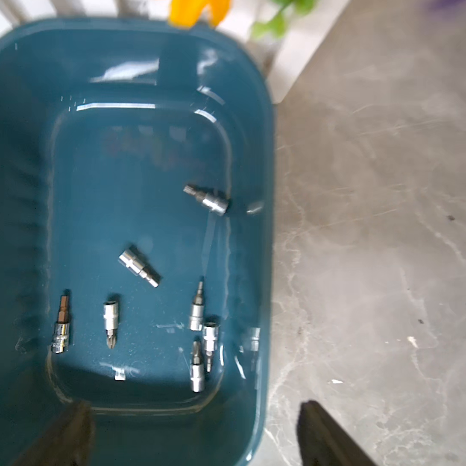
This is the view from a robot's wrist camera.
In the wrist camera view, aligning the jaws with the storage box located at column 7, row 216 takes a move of 117 mm to the left and 25 mm up.
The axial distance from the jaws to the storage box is 107 mm.
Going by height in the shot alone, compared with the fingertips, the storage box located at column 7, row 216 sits higher.
